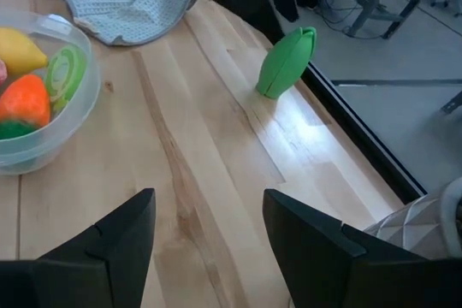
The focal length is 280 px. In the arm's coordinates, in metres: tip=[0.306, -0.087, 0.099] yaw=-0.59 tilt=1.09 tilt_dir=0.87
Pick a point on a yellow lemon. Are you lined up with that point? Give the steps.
Yellow lemon: at (2, 42)
Going straight down, the gripper lands at: (169, 286)
Offset right in the image ≈ -0.171 m
Offset up in the image ≈ 0.180 m
Image right, in the arm's axes = (cos(yaw), sin(yaw)) = (cos(-0.59), sin(-0.59)) = (0.831, -0.556)
Image up, in the arm's axes = (-sin(yaw), cos(yaw)) = (0.556, 0.831)
Move = offset right × image right + offset up × image up = -0.171 × (0.831, -0.556) + 0.180 × (0.556, 0.831) = (-0.042, 0.245) m
Target = tip + move = (0.306, -0.087) + (-0.042, 0.245) = (0.264, 0.158) m
Length of the move = √((-0.042)² + 0.245²) = 0.249 m
Lined up (within 0.02 m)? 0.249 ≥ 0.02, so no
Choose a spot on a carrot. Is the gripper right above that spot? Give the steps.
Carrot: at (23, 106)
Going straight down, the gripper lands at: (169, 286)
Offset right in the image ≈ -0.124 m
Offset up in the image ≈ 0.102 m
Image right, in the arm's axes = (cos(yaw), sin(yaw)) = (cos(-0.59), sin(-0.59)) = (0.831, -0.556)
Image up, in the arm's axes = (-sin(yaw), cos(yaw)) = (0.556, 0.831)
Move = offset right × image right + offset up × image up = -0.124 × (0.831, -0.556) + 0.102 × (0.556, 0.831) = (-0.046, 0.154) m
Target = tip + move = (0.306, -0.087) + (-0.046, 0.154) = (0.260, 0.067) m
Length of the move = √((-0.046)² + 0.154²) = 0.161 m
Lined up (within 0.02 m)? 0.161 ≥ 0.02, so no
